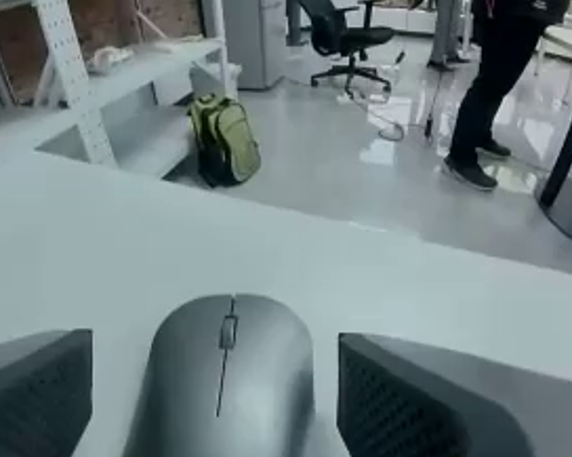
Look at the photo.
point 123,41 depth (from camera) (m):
1.5
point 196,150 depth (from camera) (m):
1.5
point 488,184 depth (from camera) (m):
1.5
